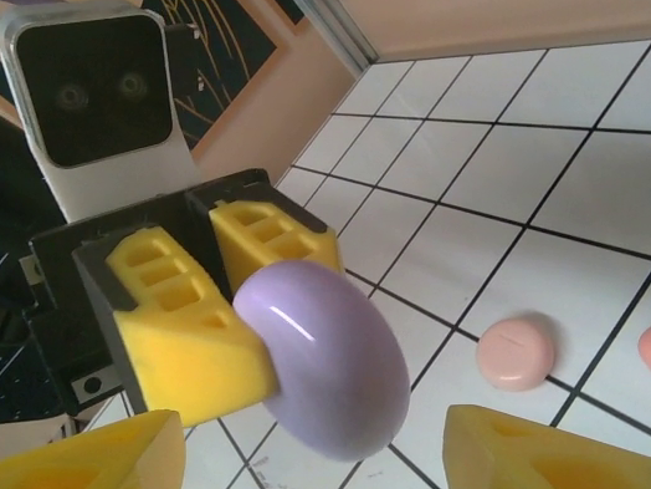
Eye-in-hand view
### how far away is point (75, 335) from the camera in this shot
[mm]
155 mm

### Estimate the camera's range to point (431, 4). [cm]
62.0 cm

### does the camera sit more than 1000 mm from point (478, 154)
no

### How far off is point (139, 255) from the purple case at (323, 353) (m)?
0.067 m

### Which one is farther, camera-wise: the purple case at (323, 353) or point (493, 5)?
point (493, 5)

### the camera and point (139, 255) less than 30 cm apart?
yes

